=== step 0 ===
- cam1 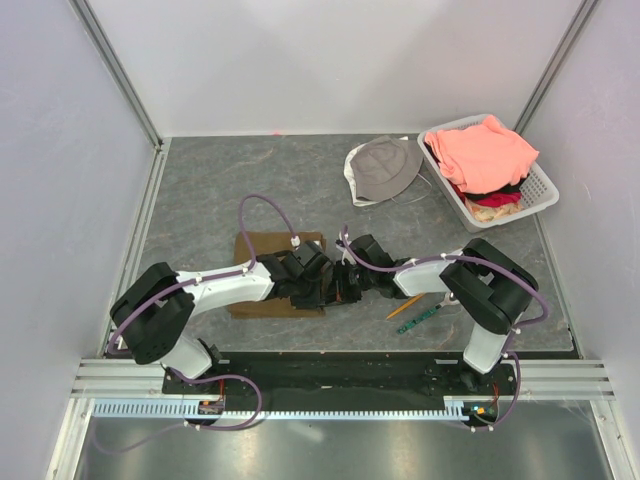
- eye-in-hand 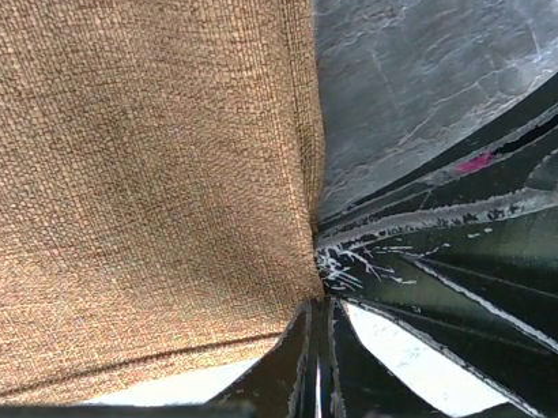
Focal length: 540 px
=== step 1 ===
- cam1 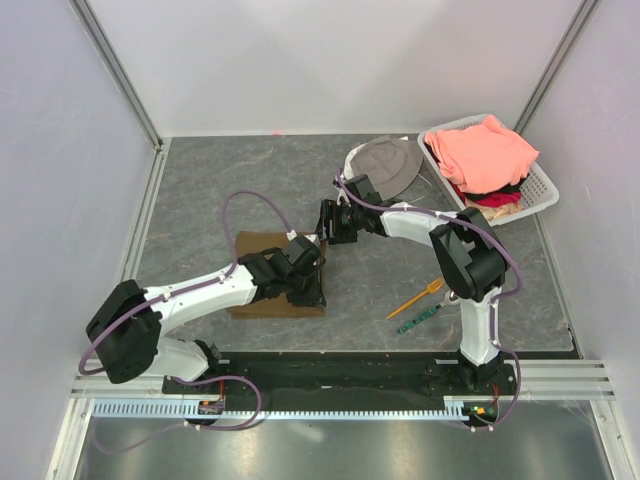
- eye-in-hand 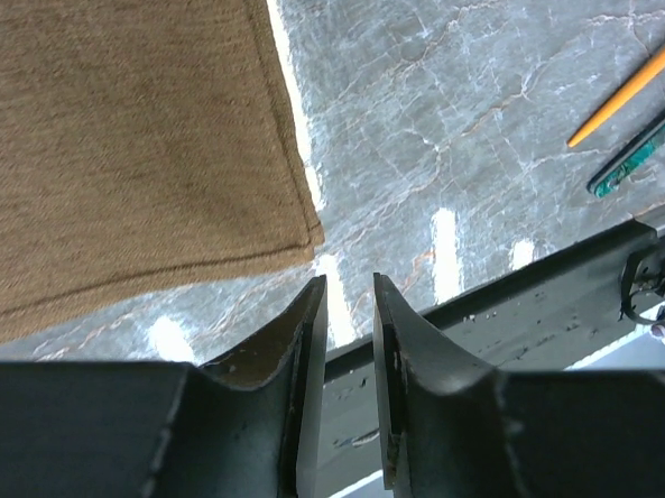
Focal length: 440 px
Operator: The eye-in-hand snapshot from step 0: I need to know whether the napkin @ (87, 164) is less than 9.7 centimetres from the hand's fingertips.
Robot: yes
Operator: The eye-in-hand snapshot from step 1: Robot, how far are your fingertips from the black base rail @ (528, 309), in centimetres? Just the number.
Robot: 20.7
